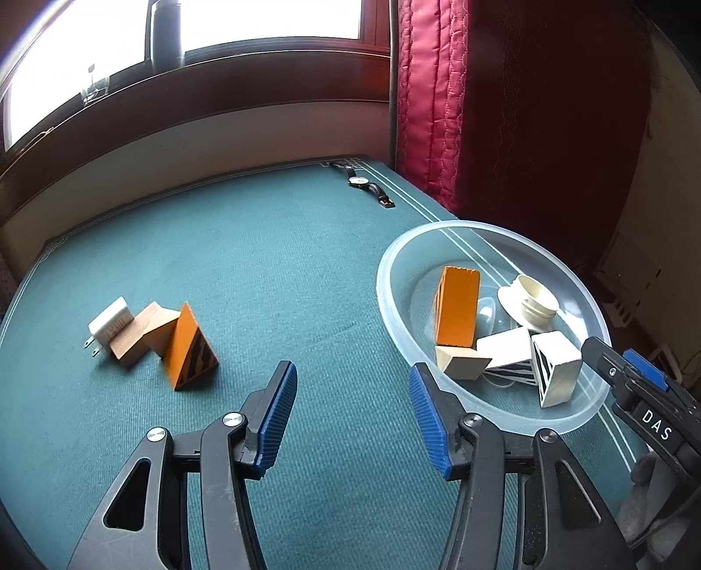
the surface at column 480, row 266 / the surface at column 531, row 411 distance: 0.163 metres.
the surface at column 315, row 205 farther than the surface at column 531, row 411 by: 0.189 metres.
more distant of the surface at column 216, row 272 / the surface at column 222, row 230: The surface at column 222, row 230.
line length the surface at column 566, row 322 to the surface at column 186, row 258: 0.411 metres.
d_depth(the surface at column 186, row 258, the surface at column 566, row 322): 0.043 metres.
Euclidean the surface at column 216, row 272–the surface at column 315, row 205: 0.163 metres.
